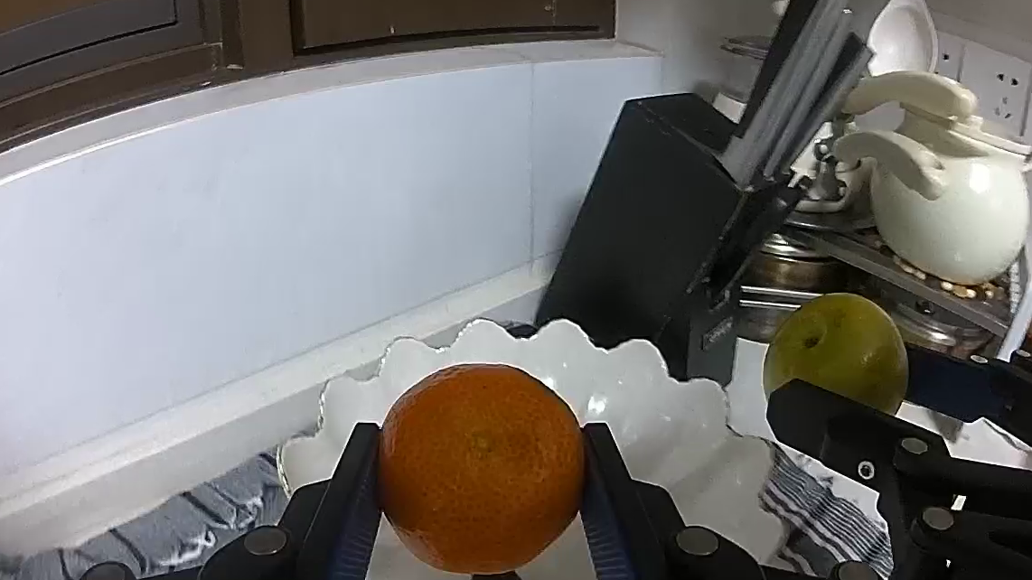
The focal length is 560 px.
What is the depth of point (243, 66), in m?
0.347
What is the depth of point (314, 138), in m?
0.336
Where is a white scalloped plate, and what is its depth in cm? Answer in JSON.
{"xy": [677, 405], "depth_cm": 35.5}
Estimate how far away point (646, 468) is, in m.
0.348
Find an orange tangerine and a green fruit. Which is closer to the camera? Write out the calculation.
Orange tangerine: pixel (483, 465), depth ≈ 9.8 cm
Green fruit: pixel (835, 352), depth ≈ 13.3 cm
Comparison: 9.8 < 13.3
Closer: orange tangerine
